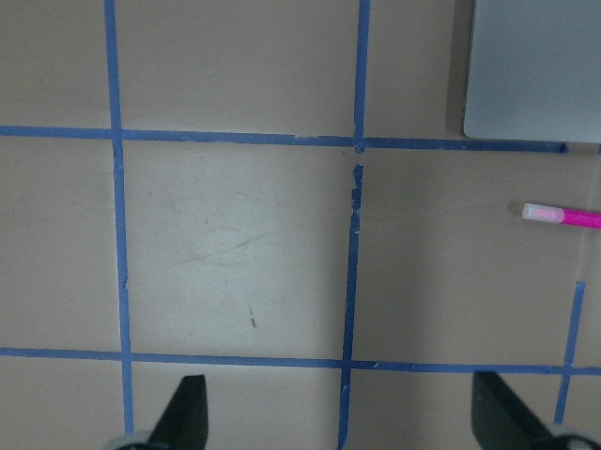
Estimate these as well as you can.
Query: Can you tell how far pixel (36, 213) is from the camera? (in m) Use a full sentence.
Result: Looking through the camera, pixel (36, 213) is about 0.449m away.
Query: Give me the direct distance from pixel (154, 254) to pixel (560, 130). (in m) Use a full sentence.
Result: The straight-line distance between pixel (154, 254) and pixel (560, 130) is 0.424m.
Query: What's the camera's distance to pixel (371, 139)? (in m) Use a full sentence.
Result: The distance from the camera to pixel (371, 139) is 0.430m.
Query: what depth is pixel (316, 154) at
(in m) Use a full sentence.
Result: Along the camera's viewing axis, pixel (316, 154) is 0.433m out.
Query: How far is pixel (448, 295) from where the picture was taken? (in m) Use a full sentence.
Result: The camera sees pixel (448, 295) at a depth of 0.467m.
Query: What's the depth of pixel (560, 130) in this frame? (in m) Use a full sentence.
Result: In camera coordinates, pixel (560, 130) has a depth of 0.424m.
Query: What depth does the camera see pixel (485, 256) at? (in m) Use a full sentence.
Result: In camera coordinates, pixel (485, 256) has a depth of 0.456m.
